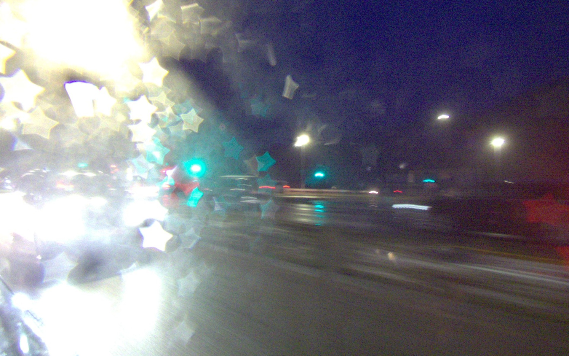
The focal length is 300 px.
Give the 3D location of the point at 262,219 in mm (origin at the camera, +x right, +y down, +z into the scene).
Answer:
(-600, 1419, 10230)

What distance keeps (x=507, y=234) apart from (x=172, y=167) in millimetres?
25956

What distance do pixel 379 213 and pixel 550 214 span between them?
22.2ft

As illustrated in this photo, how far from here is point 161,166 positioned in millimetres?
11625

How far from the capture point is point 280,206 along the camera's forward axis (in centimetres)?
1707

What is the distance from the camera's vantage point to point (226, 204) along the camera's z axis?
1424cm

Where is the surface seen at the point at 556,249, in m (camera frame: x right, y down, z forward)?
(5.66, 1.45, 6.07)

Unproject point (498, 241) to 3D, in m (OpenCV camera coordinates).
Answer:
(5.08, 1.46, 6.88)

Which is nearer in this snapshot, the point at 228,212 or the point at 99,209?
the point at 99,209

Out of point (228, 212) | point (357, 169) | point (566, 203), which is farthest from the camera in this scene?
point (357, 169)

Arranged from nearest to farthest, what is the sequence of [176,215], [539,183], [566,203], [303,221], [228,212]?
[566,203] < [539,183] < [303,221] < [176,215] < [228,212]

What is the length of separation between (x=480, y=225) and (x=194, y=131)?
81.9 feet

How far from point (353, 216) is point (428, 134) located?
895 inches

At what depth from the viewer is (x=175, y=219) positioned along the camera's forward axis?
33.8 feet

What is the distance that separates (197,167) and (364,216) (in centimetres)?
1990

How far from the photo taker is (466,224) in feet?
23.7

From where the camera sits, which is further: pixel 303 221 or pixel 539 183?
pixel 303 221

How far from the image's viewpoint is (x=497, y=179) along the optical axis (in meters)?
7.06

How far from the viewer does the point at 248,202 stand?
13479 mm

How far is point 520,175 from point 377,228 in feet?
12.0

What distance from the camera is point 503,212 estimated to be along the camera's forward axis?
679 centimetres

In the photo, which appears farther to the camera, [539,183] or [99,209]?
[539,183]

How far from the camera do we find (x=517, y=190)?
691 centimetres
